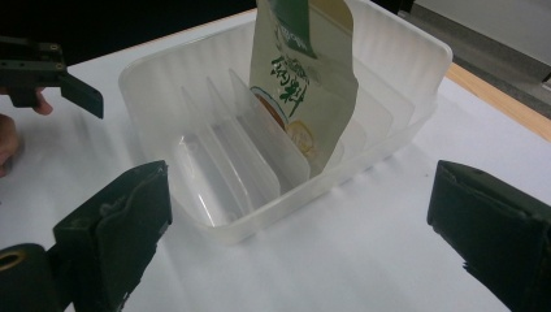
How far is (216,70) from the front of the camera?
0.26 meters

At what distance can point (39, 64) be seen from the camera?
0.22m

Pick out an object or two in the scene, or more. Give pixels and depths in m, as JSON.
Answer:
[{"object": "pouch", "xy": [302, 78], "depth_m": 0.194}, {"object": "bin", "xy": [161, 83], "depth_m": 0.238}]

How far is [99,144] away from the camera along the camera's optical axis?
0.29 m

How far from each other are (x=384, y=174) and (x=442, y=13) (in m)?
1.74

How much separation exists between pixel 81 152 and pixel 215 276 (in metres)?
0.19

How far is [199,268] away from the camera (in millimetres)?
214

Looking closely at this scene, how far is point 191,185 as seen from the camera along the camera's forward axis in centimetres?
25.7

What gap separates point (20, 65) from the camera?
0.21 metres

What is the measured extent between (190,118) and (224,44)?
0.08 m

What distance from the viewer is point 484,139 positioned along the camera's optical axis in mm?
281

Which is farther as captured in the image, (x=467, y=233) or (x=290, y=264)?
(x=290, y=264)

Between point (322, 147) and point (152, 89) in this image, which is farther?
point (152, 89)

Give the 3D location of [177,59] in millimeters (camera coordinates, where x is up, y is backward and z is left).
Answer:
(80, -234, 81)

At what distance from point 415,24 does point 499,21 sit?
415mm

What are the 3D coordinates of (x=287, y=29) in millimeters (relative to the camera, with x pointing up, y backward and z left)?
(68, -152, -7)

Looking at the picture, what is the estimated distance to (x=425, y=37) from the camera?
0.23m

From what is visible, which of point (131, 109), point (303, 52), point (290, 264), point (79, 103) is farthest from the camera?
point (79, 103)
